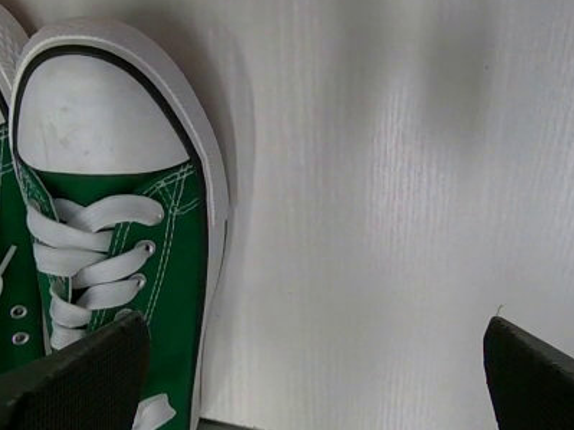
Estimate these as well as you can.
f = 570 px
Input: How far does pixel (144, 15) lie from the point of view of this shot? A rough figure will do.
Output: 26 centimetres
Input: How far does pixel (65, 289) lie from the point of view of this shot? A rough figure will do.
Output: 24 centimetres
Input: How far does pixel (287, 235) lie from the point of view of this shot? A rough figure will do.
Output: 28 centimetres
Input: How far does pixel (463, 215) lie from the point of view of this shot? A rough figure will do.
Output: 25 centimetres
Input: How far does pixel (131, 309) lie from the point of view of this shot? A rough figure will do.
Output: 26 centimetres
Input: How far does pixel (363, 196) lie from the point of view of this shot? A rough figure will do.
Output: 26 centimetres
